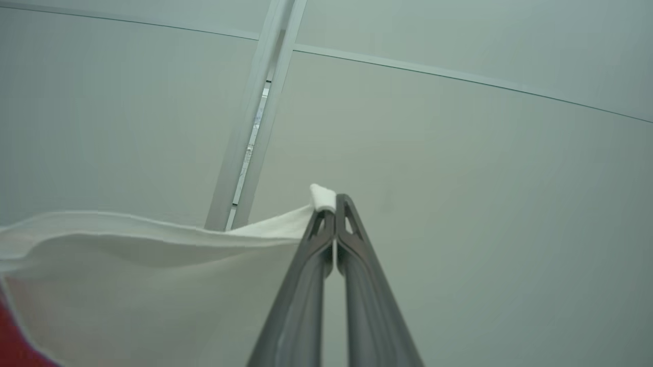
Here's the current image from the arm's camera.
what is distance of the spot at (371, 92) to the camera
Approximately 500 millimeters.
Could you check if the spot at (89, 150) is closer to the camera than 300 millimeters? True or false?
False.
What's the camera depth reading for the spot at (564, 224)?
Approximately 479 millimeters.
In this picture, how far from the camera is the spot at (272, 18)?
Approximately 507 millimeters.
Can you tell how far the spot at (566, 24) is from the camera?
Approximately 511 millimeters.
